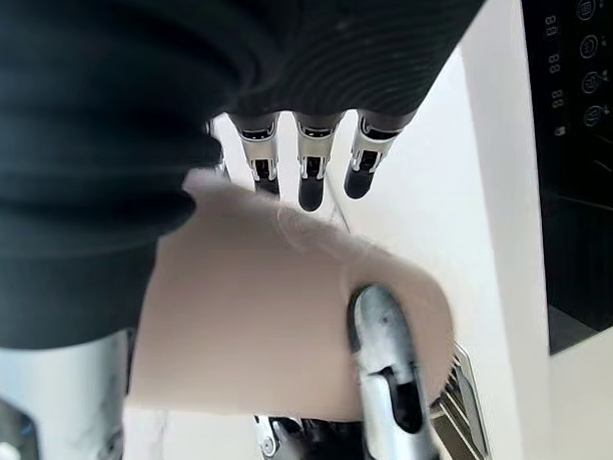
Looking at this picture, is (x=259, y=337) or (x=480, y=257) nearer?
(x=259, y=337)

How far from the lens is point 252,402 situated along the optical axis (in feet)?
0.358

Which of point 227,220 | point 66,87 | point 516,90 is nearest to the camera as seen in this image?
point 66,87

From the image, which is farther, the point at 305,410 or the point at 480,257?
the point at 480,257

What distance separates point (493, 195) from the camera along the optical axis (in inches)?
9.51

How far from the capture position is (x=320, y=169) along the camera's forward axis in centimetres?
16.3

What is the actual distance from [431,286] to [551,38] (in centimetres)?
21.7

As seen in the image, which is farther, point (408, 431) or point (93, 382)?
point (408, 431)

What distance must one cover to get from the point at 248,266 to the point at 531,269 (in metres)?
0.271

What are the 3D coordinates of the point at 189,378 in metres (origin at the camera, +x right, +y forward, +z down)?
(-0.037, 0.096, 0.047)

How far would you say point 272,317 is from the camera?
10.6cm

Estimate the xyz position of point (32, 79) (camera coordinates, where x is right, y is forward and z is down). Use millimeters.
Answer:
(-34, 38, -19)

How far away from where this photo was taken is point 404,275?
0.141m

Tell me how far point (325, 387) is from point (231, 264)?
2.45 inches

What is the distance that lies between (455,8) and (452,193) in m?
0.236

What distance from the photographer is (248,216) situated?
0.107 meters

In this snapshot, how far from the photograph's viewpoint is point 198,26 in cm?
4.8

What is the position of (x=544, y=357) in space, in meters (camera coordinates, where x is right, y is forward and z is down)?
(0.243, 0.332, 0.131)

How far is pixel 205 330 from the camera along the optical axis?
0.095 m

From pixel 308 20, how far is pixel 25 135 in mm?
51

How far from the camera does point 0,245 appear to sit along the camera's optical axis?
1.71 inches

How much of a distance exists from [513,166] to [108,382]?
0.264 m

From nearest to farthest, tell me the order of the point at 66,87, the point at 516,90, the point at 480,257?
the point at 66,87 < the point at 516,90 < the point at 480,257
